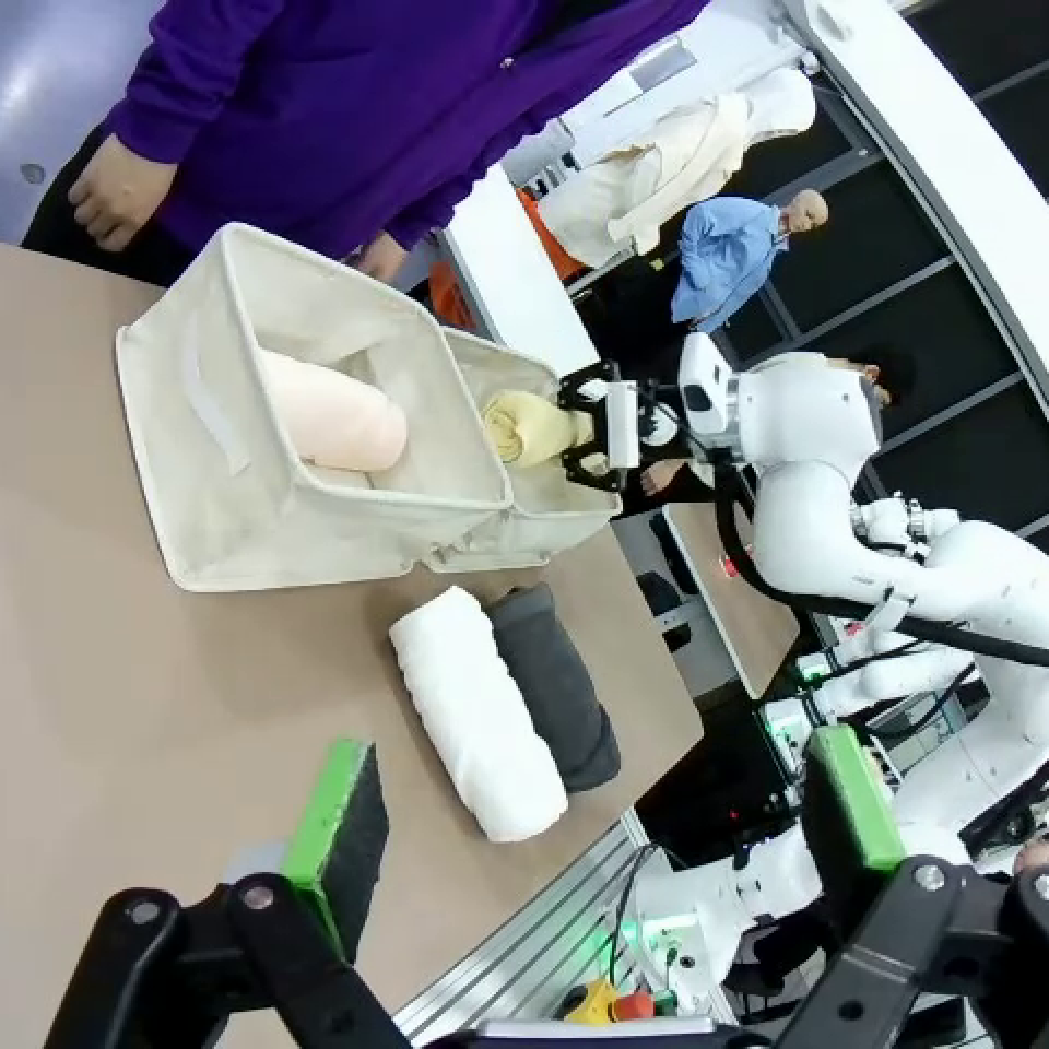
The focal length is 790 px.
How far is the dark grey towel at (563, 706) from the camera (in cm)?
76.7
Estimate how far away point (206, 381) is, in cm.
47.5
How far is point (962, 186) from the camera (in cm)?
376.2
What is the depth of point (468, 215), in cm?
147.9
